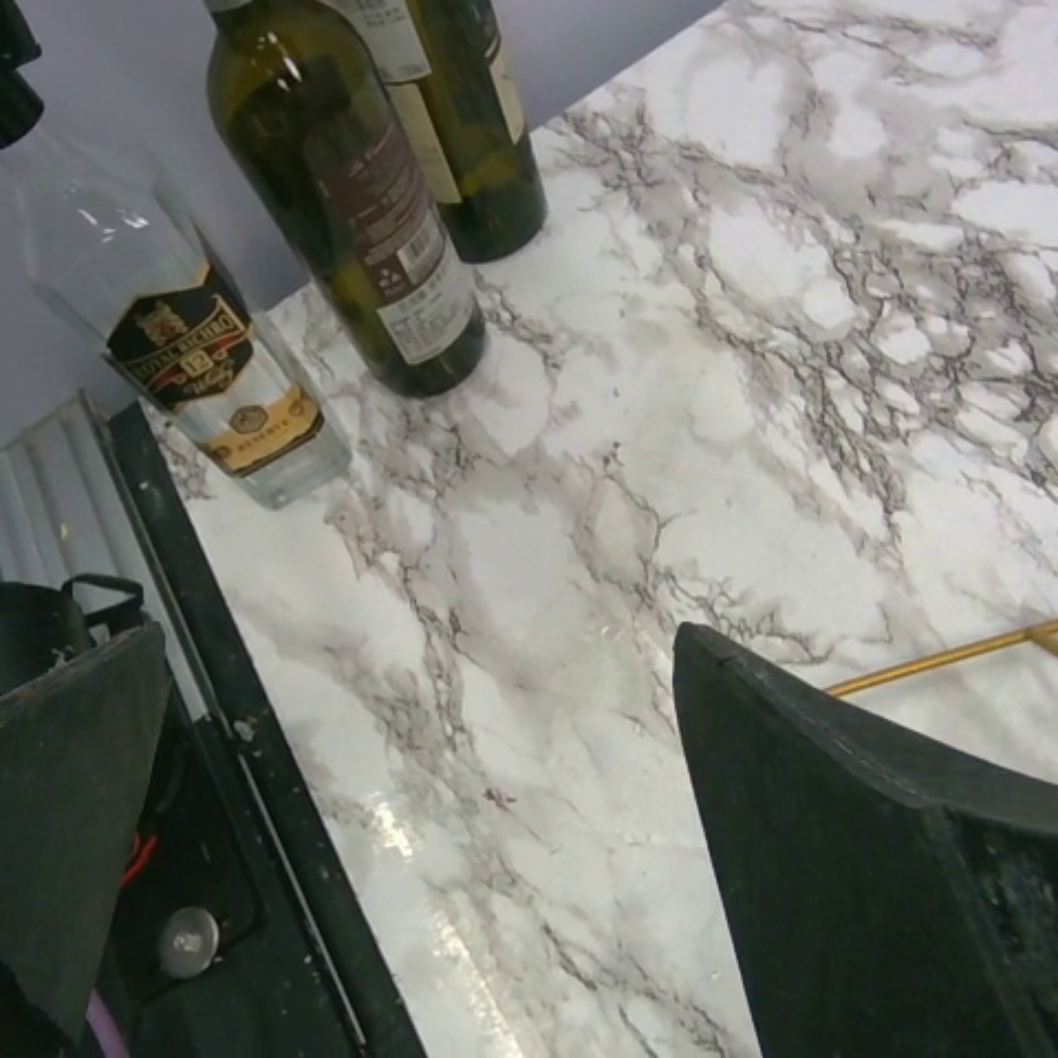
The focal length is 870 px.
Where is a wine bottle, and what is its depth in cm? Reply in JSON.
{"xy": [303, 115], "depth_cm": 34.5}
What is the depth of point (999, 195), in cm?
44.0
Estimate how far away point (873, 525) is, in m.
0.381
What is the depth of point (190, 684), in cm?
46.1
